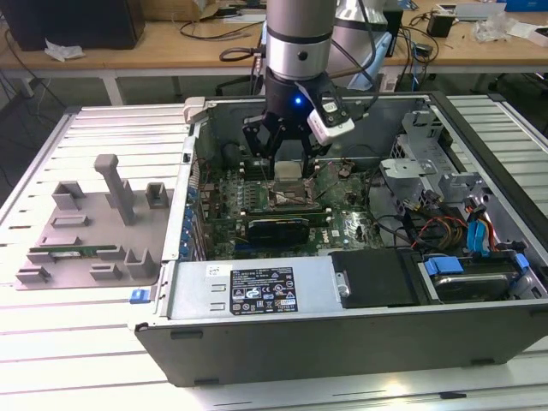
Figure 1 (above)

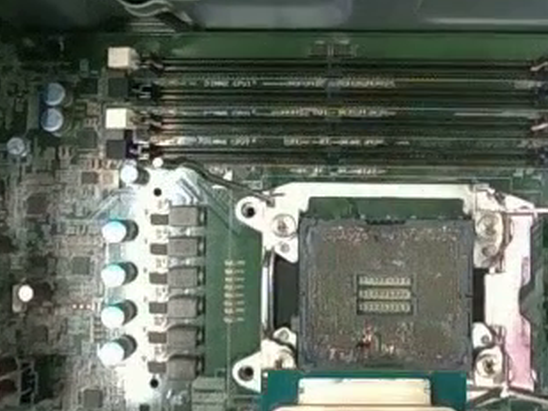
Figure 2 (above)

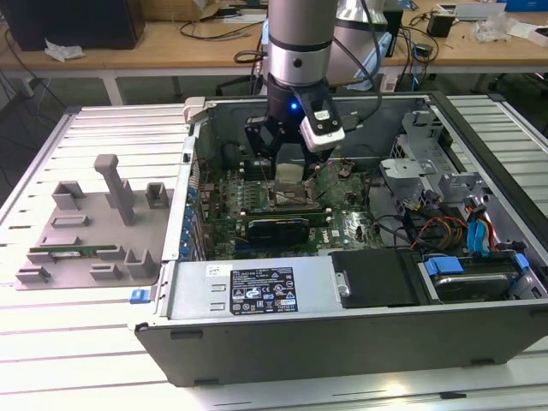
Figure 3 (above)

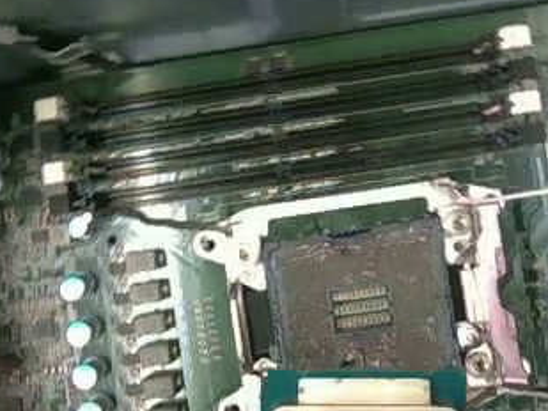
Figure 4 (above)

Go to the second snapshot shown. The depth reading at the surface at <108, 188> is 252 mm.
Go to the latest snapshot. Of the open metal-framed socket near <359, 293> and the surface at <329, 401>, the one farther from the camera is the open metal-framed socket near <359, 293>.
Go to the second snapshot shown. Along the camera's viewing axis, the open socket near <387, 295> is 238 mm out.
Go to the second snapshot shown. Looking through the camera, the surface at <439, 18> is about 233 mm away.
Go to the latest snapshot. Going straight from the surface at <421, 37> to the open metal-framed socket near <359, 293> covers 87 mm.
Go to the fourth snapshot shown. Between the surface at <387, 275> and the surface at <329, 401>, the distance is 79 mm.
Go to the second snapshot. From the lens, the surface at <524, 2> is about 214 mm away.
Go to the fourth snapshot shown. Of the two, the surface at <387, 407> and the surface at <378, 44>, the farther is the surface at <378, 44>.
